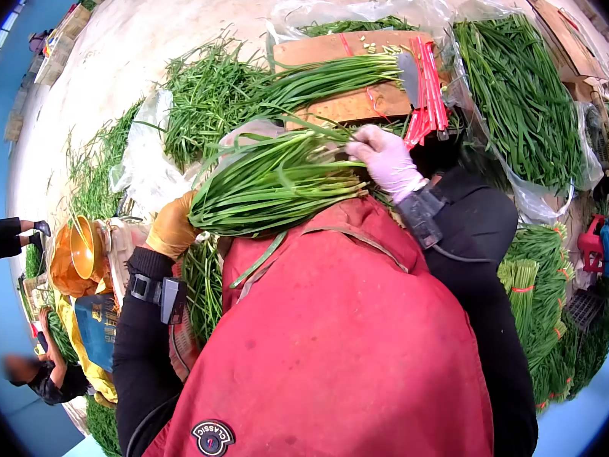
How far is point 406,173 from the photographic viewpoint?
29.3 centimetres

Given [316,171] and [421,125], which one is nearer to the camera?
[316,171]

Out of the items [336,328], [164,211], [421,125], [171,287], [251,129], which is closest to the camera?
[336,328]

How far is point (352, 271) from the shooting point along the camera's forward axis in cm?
22.6

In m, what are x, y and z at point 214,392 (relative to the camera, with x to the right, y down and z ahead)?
(-0.074, 0.135, 0.149)

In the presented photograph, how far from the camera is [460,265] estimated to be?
0.931 ft

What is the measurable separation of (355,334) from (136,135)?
1.039 m

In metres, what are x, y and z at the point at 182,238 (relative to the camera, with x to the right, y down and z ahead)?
(-0.185, 0.016, 0.322)

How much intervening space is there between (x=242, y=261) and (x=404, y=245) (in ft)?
0.917

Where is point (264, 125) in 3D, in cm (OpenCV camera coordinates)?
(-8.2, -21.1, 44.9)

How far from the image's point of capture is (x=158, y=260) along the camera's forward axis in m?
0.293

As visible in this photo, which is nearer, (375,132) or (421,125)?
(375,132)

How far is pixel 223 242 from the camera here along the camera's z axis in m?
0.407

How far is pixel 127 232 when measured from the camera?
0.574 metres

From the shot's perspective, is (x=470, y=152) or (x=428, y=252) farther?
(x=470, y=152)

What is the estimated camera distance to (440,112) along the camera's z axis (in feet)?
1.615

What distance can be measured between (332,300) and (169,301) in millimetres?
229

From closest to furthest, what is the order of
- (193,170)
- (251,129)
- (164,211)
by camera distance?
1. (164,211)
2. (251,129)
3. (193,170)

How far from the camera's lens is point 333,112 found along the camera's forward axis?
0.537 meters

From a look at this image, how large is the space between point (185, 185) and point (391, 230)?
71.2 centimetres

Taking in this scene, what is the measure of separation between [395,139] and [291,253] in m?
0.206

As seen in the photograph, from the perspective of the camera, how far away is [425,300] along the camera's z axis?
7.16 inches

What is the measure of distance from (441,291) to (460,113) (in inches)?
23.14
